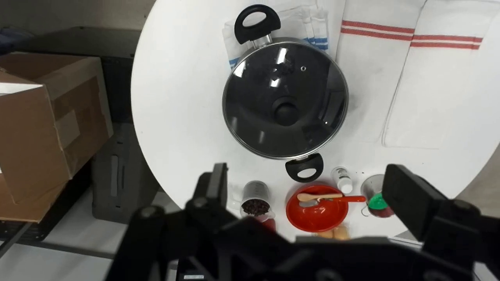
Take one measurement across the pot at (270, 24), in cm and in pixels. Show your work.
True size ≈ 24.6 cm
Edges: (245, 147), (312, 45)
Apparent size = √((312 − 245)² + (147 − 45)²) = 122 px
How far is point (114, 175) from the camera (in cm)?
128.2
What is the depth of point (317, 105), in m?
0.56
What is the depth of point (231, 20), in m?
0.61
